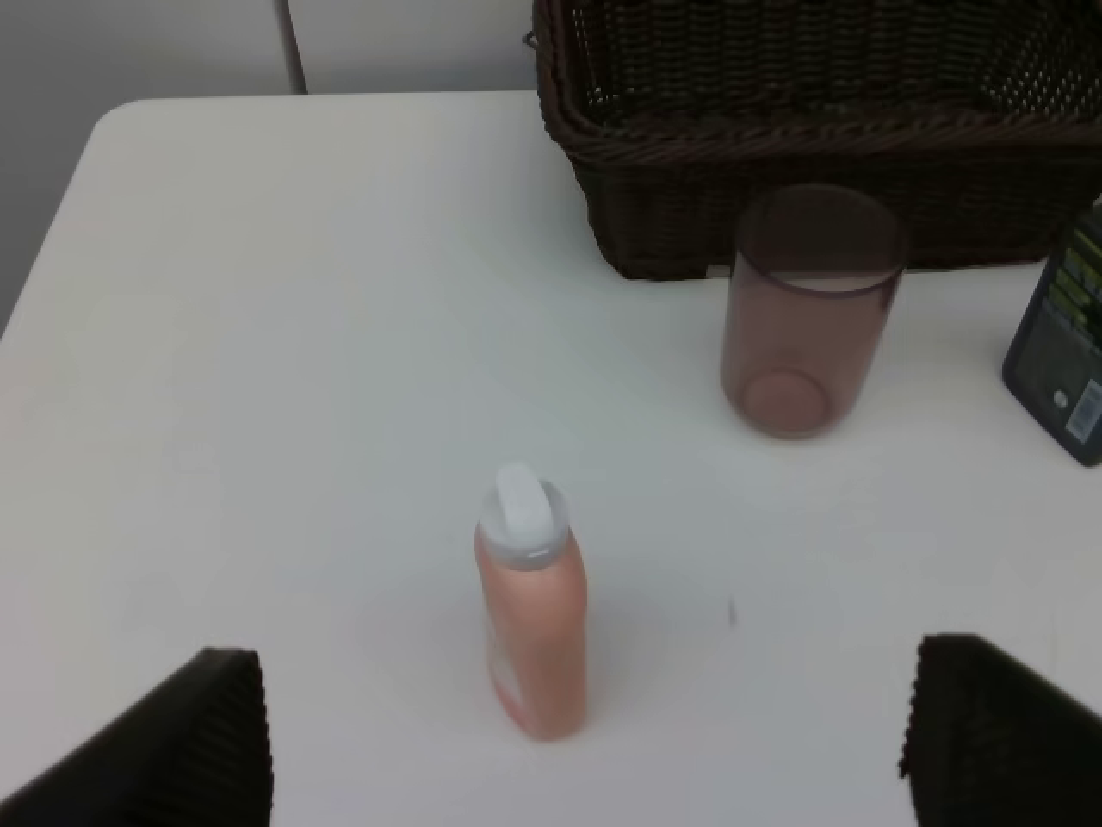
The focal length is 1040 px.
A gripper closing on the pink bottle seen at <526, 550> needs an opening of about 3.3 centimeters.
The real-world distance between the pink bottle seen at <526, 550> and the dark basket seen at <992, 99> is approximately 45.4 centimeters.
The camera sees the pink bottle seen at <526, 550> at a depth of 31.1 centimeters.
